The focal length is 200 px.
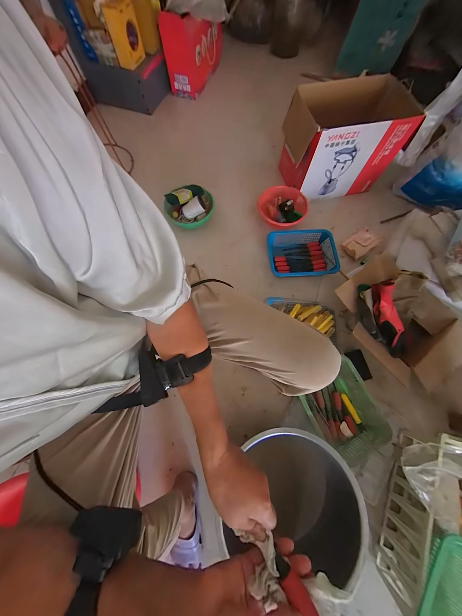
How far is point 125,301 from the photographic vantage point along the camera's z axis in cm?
19.4

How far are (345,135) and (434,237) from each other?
1.724 ft

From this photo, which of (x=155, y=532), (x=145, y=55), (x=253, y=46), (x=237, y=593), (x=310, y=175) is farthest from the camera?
(x=253, y=46)

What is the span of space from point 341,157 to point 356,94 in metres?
0.257

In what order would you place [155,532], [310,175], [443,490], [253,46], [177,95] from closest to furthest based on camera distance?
[155,532] → [443,490] → [310,175] → [177,95] → [253,46]

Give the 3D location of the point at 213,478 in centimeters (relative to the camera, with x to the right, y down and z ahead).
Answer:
(-2.1, 19.8, 22.7)

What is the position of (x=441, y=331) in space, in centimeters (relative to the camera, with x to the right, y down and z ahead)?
(81.6, 9.0, 75.5)

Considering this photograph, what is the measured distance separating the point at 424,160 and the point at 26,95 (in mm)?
1462

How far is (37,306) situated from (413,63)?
7.574 feet

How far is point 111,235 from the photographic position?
0.445ft

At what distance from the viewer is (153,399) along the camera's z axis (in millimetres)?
259

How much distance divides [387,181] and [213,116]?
1207 mm

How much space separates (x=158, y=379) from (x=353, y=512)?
0.842m

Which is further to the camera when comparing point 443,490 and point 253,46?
point 253,46

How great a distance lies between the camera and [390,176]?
3.883ft

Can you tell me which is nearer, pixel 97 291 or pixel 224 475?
pixel 97 291

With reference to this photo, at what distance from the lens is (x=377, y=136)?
78.3 cm

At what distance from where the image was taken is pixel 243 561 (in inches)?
9.28

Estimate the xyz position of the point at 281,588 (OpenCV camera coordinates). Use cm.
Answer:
(5.6, 31.5, 22.0)

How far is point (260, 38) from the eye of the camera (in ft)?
5.132

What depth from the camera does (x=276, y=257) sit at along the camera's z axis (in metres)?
0.872

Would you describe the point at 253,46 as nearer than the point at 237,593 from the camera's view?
No

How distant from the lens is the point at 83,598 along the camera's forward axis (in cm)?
18.9
